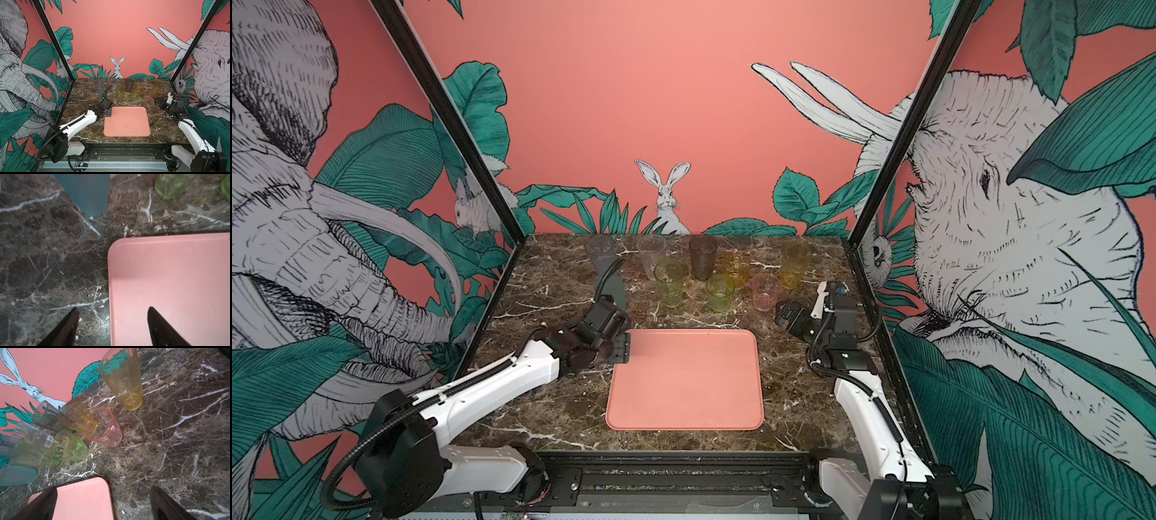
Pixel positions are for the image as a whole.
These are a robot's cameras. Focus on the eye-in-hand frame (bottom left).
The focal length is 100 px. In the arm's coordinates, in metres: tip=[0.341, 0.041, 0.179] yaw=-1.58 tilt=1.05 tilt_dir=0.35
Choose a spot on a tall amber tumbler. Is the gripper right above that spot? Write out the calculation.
Tall amber tumbler: pixel (124, 382)
Going straight down, the gripper lands at: (140, 490)
Error right in the picture ≈ 0.027 m (as if seen from straight overhead; perspective puts the point's pixel left of the landing spot)
Error up in the picture ≈ 0.196 m
Picture right, in the arm's axes = (cos(yaw), sin(yaw)) = (cos(-1.58), sin(-1.58)) = (-0.009, -1.000)
Picture up, in the arm's axes = (-sin(yaw), cos(yaw)) = (1.000, -0.009)
Move = error right × picture right + error up × picture up = 0.027 × (-0.009, -1.000) + 0.196 × (1.000, -0.009) = (0.196, -0.029) m
New position = tip + move = (0.341, 0.041) + (0.196, -0.029) = (0.537, 0.012) m
Distance to move = √(0.196² + (-0.029)²) = 0.198 m
Lined up (within 0.02 m)? 0.198 ≥ 0.02, so no
